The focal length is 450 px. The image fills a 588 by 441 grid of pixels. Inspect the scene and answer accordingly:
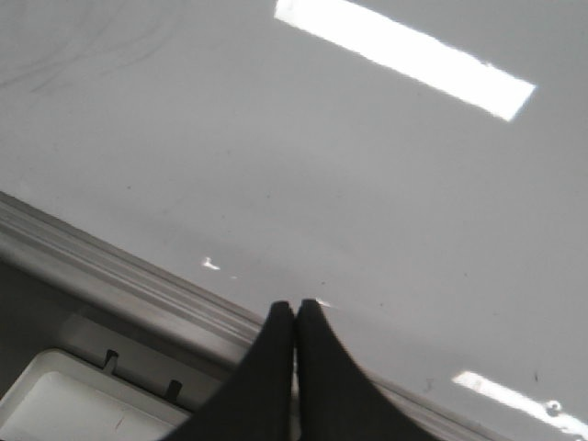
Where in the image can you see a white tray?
(64, 405)

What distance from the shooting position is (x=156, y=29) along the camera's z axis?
0.168 metres

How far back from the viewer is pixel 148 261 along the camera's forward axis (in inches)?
6.15

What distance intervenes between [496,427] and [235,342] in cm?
9.8

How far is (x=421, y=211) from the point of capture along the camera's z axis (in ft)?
0.554

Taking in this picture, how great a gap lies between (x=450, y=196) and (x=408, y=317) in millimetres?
48

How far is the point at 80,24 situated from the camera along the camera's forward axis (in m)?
0.166

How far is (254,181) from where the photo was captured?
16.6cm

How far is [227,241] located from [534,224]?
0.115 meters

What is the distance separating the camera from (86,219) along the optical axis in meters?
0.158

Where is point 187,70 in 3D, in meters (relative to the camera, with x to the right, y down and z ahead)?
(-0.041, -0.052, 0.168)

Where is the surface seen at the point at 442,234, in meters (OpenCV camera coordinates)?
(0.054, 0.009, 0.168)

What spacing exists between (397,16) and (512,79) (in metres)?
0.051

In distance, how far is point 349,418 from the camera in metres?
0.066

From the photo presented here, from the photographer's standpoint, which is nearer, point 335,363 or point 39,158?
point 335,363

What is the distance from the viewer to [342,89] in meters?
0.171

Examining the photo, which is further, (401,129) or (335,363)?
(401,129)
